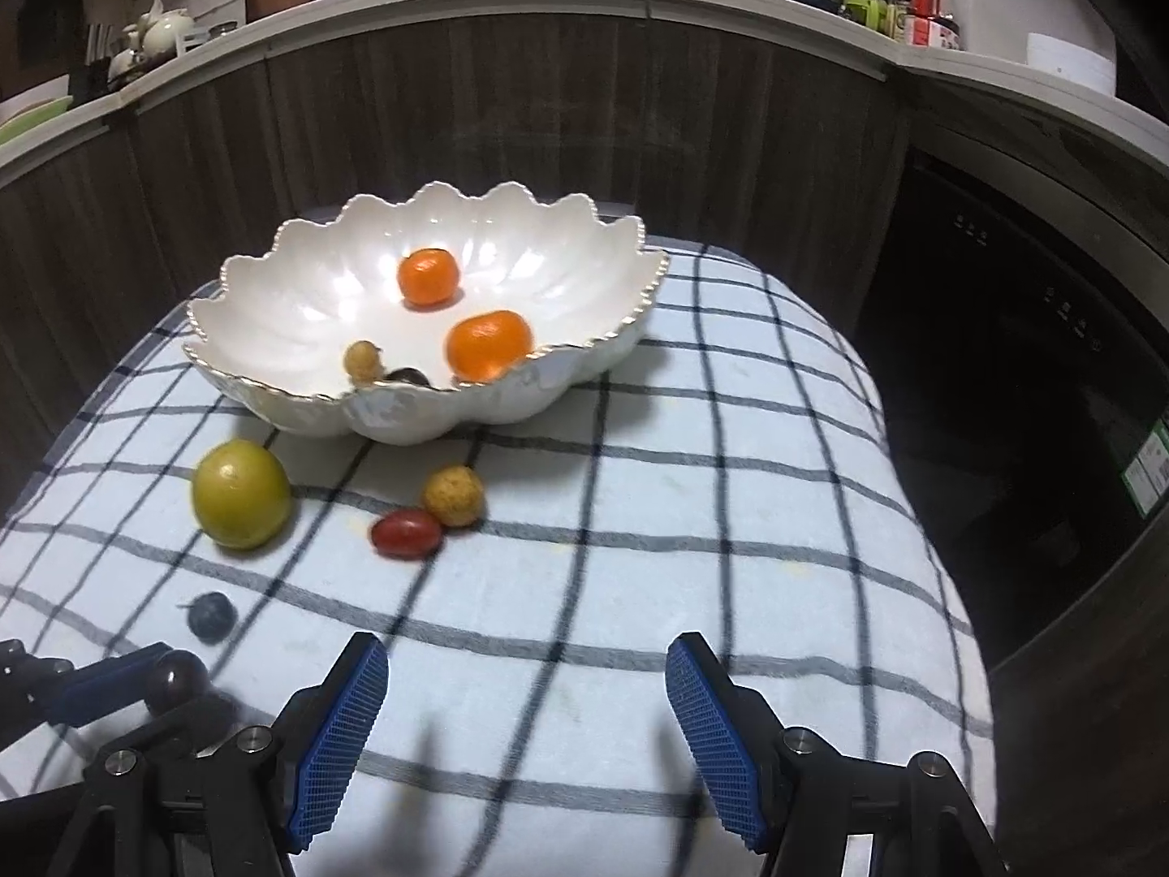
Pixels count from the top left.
Does the dark fruit at (408, 532) come after or before the image centre in a left-to-right scan?
=> Before
To centre the dark fruit at (408, 532) in view, should the wrist camera pan left or right?
=> Left
